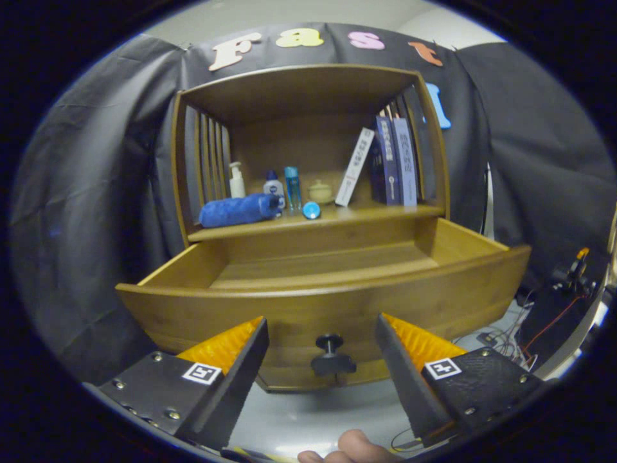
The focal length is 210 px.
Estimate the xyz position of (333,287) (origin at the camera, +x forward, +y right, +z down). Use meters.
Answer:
(0.151, 0.019, 0.048)

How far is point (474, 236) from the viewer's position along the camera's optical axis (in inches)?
9.92

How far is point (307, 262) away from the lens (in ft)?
1.57

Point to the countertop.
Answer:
(369, 211)

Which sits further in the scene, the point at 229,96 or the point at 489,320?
the point at 229,96

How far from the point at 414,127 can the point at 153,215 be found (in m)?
0.94

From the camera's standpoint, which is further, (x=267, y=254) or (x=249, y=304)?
(x=267, y=254)

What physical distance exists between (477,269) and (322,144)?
65.6cm

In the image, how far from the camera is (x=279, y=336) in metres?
0.16

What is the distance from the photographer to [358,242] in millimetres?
507

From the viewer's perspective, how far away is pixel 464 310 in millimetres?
158

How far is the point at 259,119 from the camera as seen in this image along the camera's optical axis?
0.62 metres

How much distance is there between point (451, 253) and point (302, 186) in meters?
0.52

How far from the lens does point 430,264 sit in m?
0.38

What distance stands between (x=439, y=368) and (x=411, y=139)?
536 mm

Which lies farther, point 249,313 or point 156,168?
point 156,168

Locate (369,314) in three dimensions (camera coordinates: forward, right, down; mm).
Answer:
(153, 49, 77)

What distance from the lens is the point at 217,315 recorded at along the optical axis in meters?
0.16
